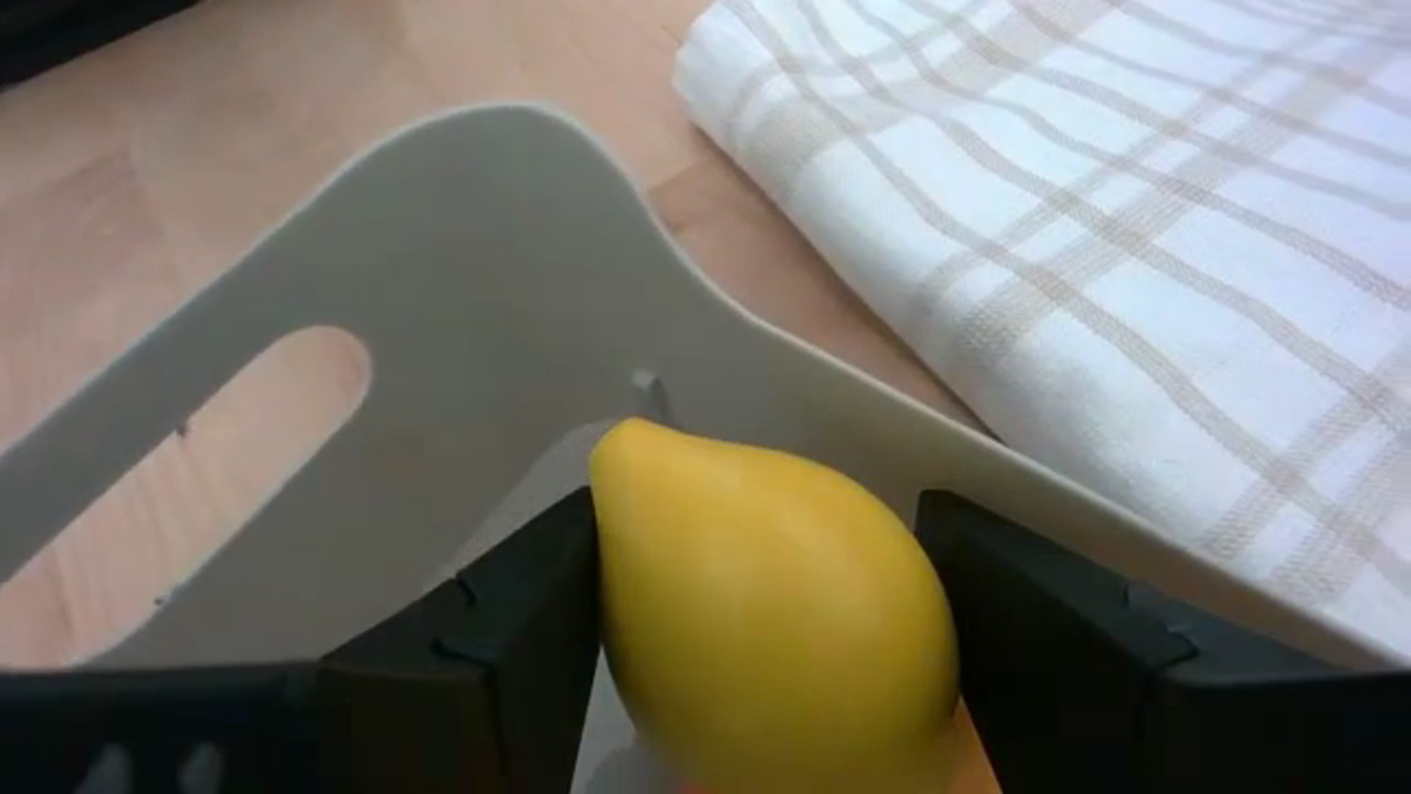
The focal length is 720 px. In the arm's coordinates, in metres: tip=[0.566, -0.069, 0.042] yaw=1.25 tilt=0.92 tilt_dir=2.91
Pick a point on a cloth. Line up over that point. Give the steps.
Cloth: pixel (1105, 243)
Where the gripper would land: (777, 529)
Error right in the image ≈ 0.068 m
Error up in the image ≈ 0.058 m
Image right, in the arm's axes = (cos(yaw), sin(yaw)) = (cos(1.25), sin(1.25)) = (0.315, 0.949)
Image up, in the arm's axes = (-sin(yaw), cos(yaw)) = (-0.949, 0.315)
Move = error right × image right + error up × image up = 0.068 × (0.315, 0.949) + 0.058 × (-0.949, 0.315) = (-0.034, 0.083) m
New position = tip + move = (0.566, -0.069) + (-0.034, 0.083) = (0.532, 0.014) m
Distance to move = √((-0.034)² + 0.083²) = 0.090 m
Lined up to begin with (within 0.02 m)? 0.090 ≥ 0.02, so no
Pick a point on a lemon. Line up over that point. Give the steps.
Lemon: pixel (770, 607)
Where the gripper would land: (777, 529)
Error right in the image ≈ -0.001 m
Error up in the image ≈ -0.020 m
Image right, in the arm's axes = (cos(yaw), sin(yaw)) = (cos(1.25), sin(1.25)) = (0.315, 0.949)
Image up, in the arm's axes = (-sin(yaw), cos(yaw)) = (-0.949, 0.315)
Move = error right × image right + error up × image up = -0.001 × (0.315, 0.949) + (-0.020) × (-0.949, 0.315) = (0.019, -0.007) m
New position = tip + move = (0.566, -0.069) + (0.019, -0.007) = (0.585, -0.076) m
Distance to move = √(0.019² + (-0.007)²) = 0.02025 m
Lined up to begin with (within 0.02 m)? 0.02025 ≥ 0.02, so no
